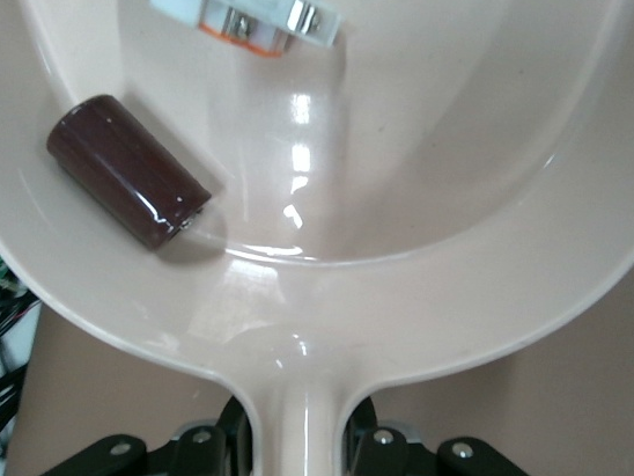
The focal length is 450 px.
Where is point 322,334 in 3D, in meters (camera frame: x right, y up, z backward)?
(0.002, -0.031, -0.144)

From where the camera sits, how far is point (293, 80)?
15.1 centimetres

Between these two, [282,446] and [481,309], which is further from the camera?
[481,309]

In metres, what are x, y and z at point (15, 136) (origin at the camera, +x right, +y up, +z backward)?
(-0.086, 0.029, -0.131)

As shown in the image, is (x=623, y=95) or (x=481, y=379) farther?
(x=481, y=379)

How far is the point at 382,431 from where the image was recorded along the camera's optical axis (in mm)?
118

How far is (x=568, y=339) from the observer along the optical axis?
32.7 cm

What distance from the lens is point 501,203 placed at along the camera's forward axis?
15.9cm

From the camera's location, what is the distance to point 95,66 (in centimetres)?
15.0

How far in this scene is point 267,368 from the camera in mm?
131

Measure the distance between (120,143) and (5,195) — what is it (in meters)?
0.036

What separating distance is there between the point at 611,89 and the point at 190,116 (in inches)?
5.41

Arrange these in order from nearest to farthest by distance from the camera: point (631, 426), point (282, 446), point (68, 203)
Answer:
1. point (282, 446)
2. point (68, 203)
3. point (631, 426)

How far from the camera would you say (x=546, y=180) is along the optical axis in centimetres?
15.3

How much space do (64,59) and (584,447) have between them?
389mm

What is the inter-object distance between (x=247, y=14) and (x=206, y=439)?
123 millimetres

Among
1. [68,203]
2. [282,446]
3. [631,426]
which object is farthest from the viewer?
[631,426]

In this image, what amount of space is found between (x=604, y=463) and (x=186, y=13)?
38.4cm

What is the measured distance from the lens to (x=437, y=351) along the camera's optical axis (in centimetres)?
13.7

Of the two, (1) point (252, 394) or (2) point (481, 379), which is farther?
(2) point (481, 379)

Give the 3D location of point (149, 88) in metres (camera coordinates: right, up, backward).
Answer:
(-0.056, 0.050, -0.154)

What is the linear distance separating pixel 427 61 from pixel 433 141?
26mm

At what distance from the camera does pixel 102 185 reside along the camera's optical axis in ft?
0.473
